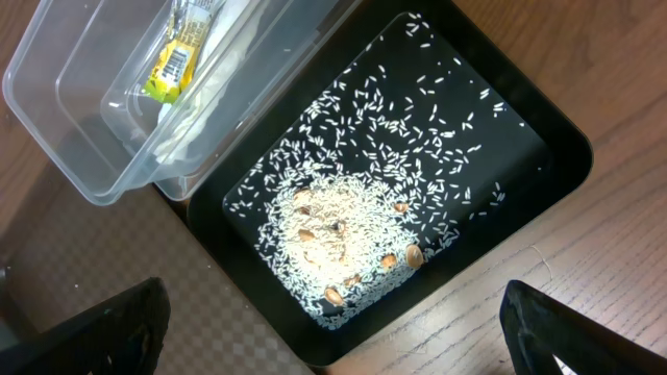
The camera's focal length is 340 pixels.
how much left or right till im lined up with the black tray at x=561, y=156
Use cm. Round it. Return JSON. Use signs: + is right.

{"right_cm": 17}

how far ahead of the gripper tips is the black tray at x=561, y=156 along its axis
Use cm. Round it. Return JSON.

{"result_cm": 16}

